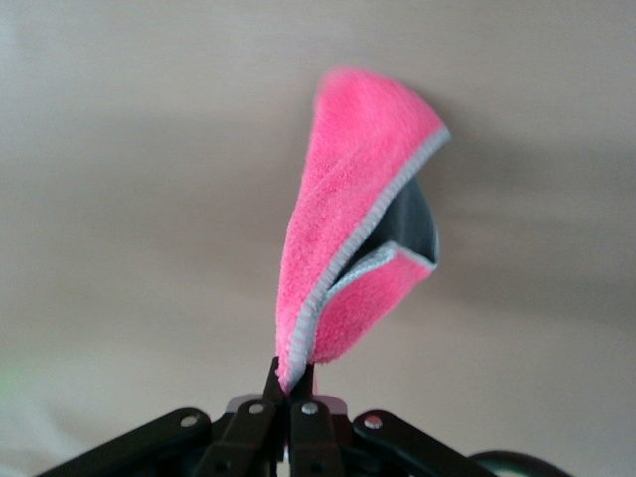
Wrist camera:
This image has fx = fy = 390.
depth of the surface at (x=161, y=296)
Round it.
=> 42 cm
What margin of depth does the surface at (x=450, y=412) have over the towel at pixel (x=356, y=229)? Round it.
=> 20 cm
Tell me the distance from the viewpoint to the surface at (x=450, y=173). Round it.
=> 28 cm
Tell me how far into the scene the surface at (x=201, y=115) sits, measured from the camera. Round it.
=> 33 cm
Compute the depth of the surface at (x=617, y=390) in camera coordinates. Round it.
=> 31 cm
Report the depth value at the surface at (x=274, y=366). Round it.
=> 15 cm
